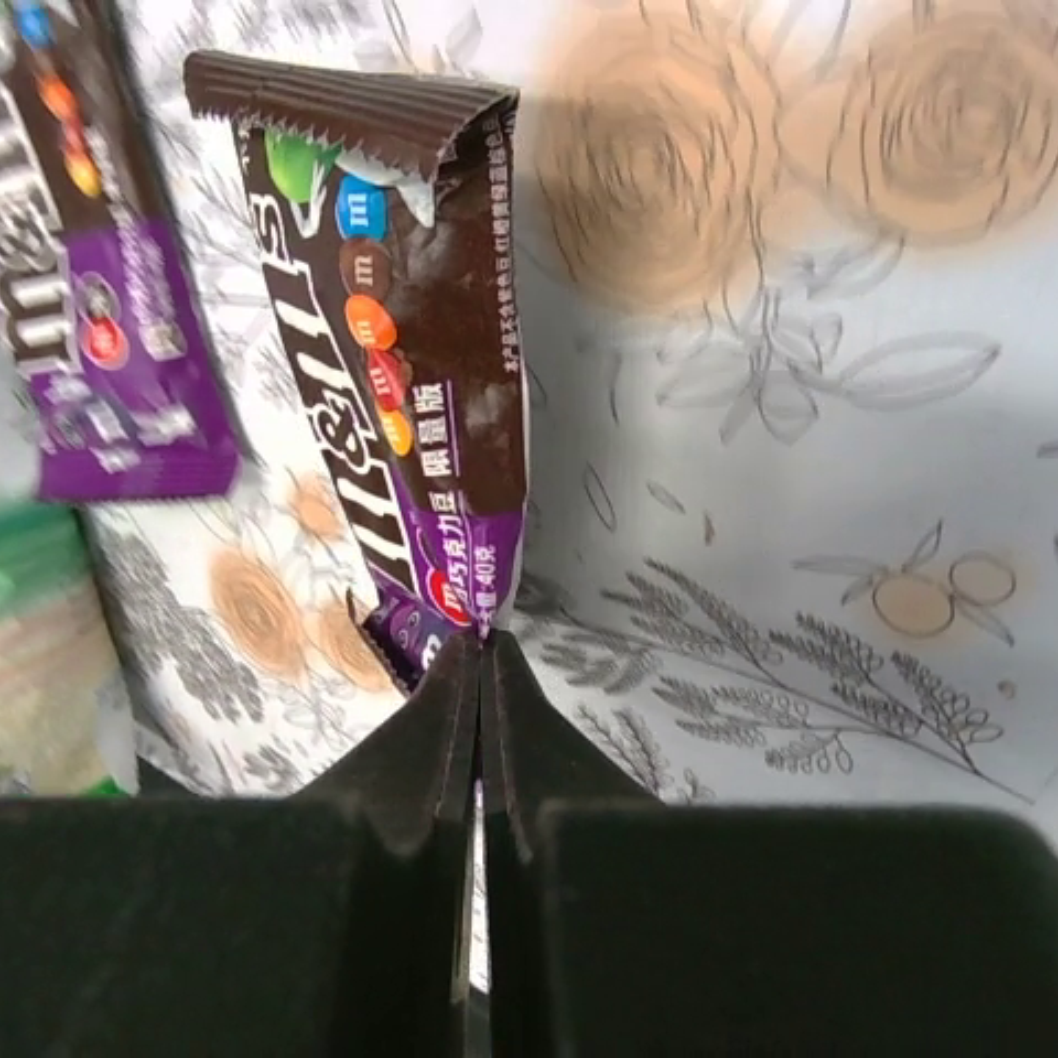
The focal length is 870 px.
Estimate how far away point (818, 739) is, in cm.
15.3
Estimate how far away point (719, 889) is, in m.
0.032
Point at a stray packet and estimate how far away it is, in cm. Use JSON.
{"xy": [380, 175], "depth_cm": 10.3}
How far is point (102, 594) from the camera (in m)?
0.313
